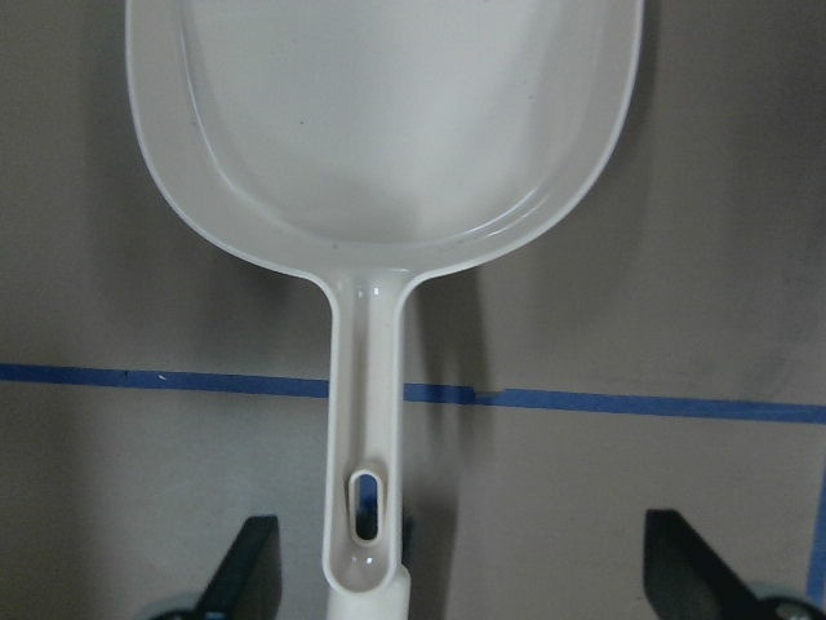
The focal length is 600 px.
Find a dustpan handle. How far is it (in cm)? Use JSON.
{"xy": [351, 452], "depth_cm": 23.3}
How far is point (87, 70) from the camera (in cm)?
32.7
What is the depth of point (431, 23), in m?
0.294
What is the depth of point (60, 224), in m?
0.336
